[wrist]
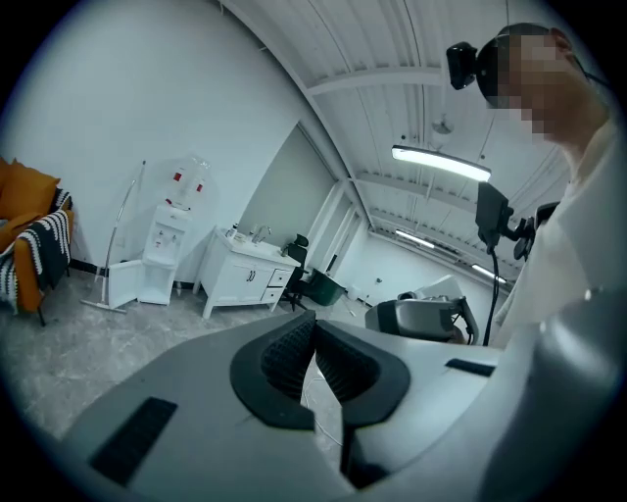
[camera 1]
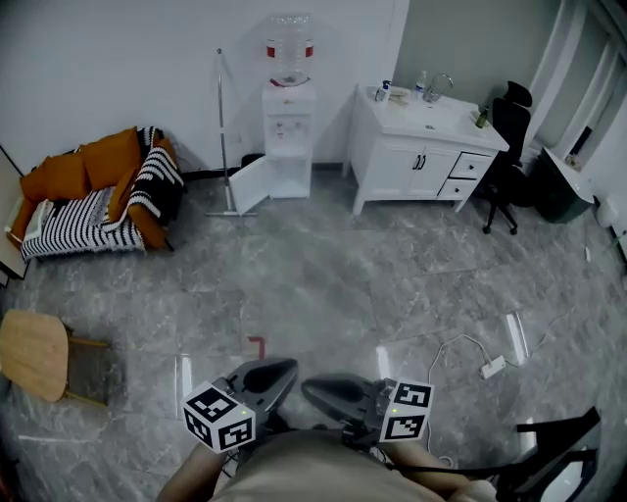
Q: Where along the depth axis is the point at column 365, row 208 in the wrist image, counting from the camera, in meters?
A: Approx. 4.08 metres
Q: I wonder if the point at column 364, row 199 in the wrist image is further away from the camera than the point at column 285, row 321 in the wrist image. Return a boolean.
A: True
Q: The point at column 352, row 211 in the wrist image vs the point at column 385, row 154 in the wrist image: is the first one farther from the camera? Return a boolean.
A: True
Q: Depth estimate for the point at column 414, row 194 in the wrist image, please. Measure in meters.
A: Approx. 2.32 metres
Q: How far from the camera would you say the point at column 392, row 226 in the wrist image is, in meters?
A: Approx. 4.35 metres
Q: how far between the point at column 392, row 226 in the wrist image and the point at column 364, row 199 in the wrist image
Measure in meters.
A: Approx. 1.39 metres
